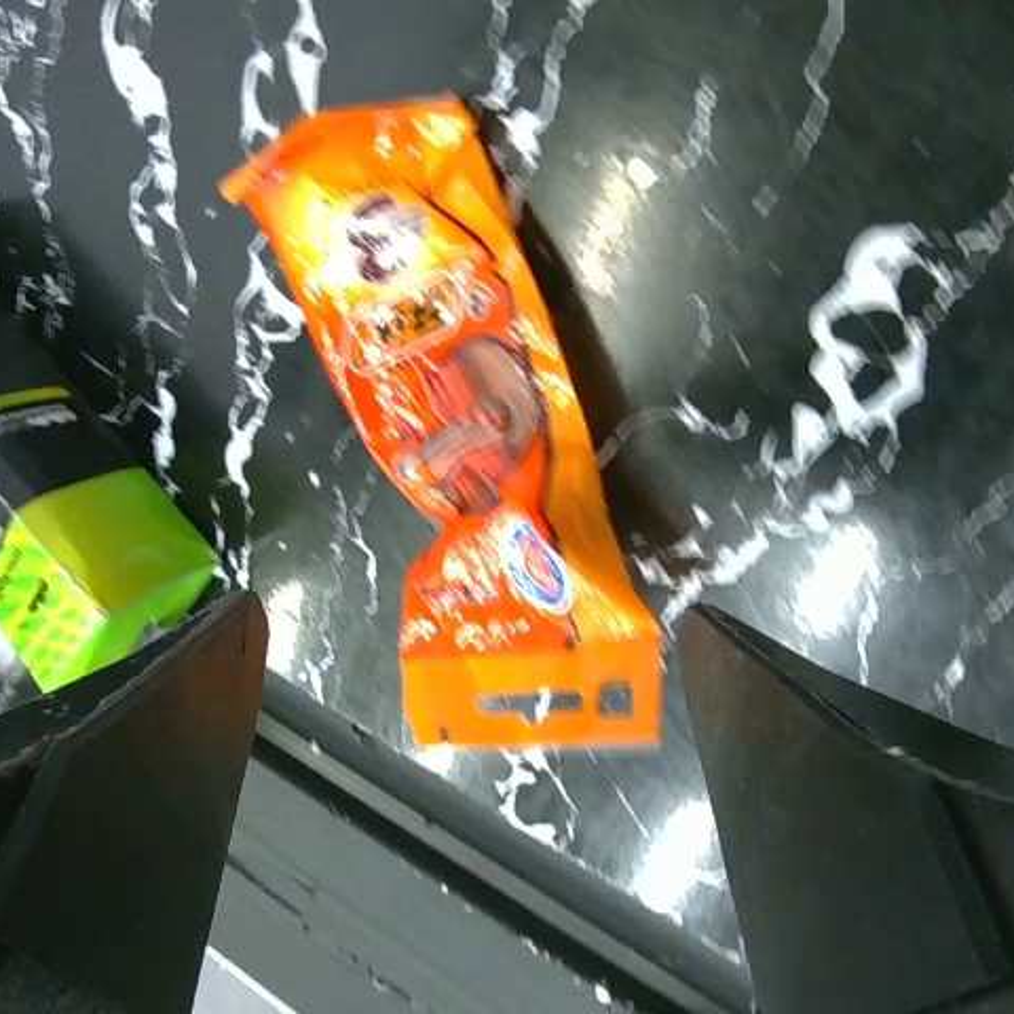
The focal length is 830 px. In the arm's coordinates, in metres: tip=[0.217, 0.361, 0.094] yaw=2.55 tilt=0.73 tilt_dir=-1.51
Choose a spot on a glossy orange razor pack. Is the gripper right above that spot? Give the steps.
Glossy orange razor pack: pixel (529, 634)
Spot straight below the gripper: (571, 539)
Error right in the picture ≈ -0.011 m
Error up in the picture ≈ -0.028 m
Picture right, in the arm's axes = (cos(yaw), sin(yaw)) = (cos(2.55), sin(2.55)) = (-0.830, 0.558)
Picture up, in the arm's axes = (-sin(yaw), cos(yaw)) = (-0.558, -0.830)
Move = error right * picture right + error up * picture up = -0.011 * (-0.830, 0.558) + (-0.028) * (-0.558, -0.830) = (0.025, 0.017) m
New position = tip + move = (0.217, 0.361) + (0.025, 0.017) = (0.242, 0.378) m
Distance to move = sqrt(0.025^2 + 0.017^2) = 0.030 m
Lined up (within 0.02 m)? 0.030 >= 0.02, so no
